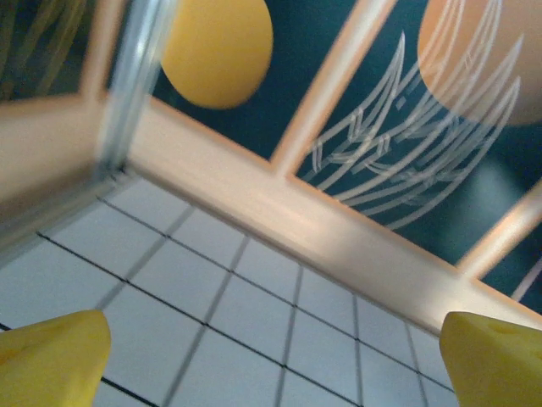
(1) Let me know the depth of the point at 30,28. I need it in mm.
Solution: approximately 315 mm
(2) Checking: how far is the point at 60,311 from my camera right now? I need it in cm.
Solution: approximately 30.6 cm
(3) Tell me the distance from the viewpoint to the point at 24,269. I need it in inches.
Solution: approximately 12.7 in
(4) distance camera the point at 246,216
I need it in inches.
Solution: approximately 22.3 in
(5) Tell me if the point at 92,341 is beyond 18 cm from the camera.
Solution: no
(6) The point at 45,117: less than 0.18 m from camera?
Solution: no
